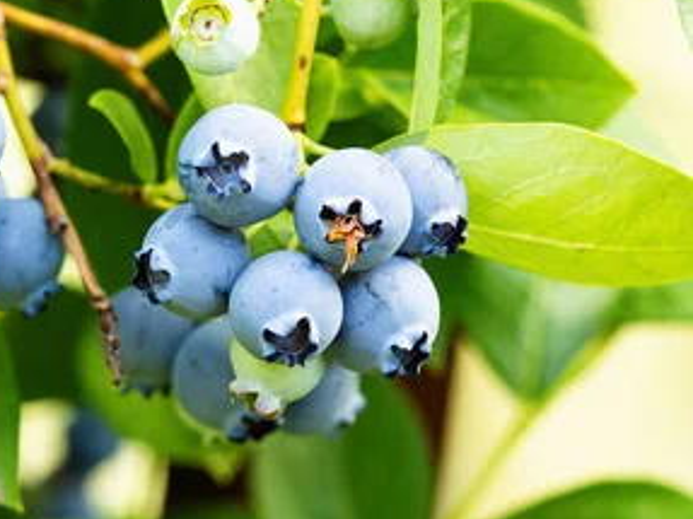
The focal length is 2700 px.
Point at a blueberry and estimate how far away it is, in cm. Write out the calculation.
Location: (189, 264)
Edges: (136, 257), (245, 269)
Size in pixels = sqrt((245 - 136)^2 + (269 - 257)^2) = 110 px
Actual size ≈ 1.4 cm
Distance from the camera = focal length * actual size / size in pixels = 2700 * 1.4 / 110 = 34.4 cm
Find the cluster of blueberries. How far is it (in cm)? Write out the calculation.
Location: (288, 295)
Edges: (129, 387), (450, 162)
Size in pixels = sqrt((450 - 129)^2 + (387 - 162)^2) = 392 px
Actual size ≈ 4.8 cm
Distance from the camera = focal length * actual size / size in pixels = 2700 * 4.8 / 392 = 33.1 cm
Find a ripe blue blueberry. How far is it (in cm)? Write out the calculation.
Location: (353, 211)
Edges: (339, 269), (368, 150)
Size in pixels = sqrt((368 - 339)^2 + (269 - 150)^2) = 122 px
Actual size ≈ 1.5 cm
Distance from the camera = focal length * actual size / size in pixels = 2700 * 1.5 / 122 = 33.2 cm
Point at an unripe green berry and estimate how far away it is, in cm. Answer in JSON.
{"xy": [373, 3], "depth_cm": 36.2}
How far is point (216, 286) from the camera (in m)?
0.34
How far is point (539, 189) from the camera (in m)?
0.34
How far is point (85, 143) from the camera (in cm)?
43.8
